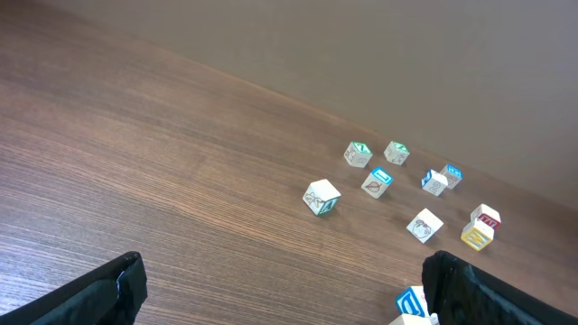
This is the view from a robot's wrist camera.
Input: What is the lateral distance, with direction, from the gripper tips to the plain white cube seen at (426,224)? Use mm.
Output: Around 183 mm to the right.
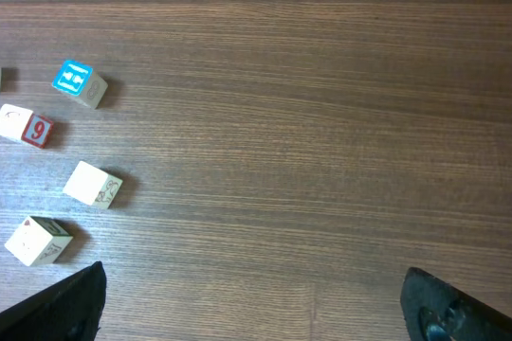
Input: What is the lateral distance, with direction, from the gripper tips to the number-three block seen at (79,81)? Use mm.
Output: Around 165 mm to the left.
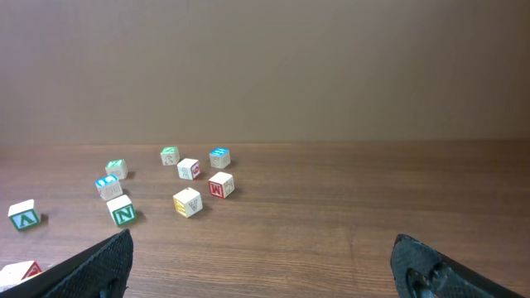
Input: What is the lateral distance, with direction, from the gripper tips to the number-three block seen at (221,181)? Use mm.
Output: Around 69 mm to the left.
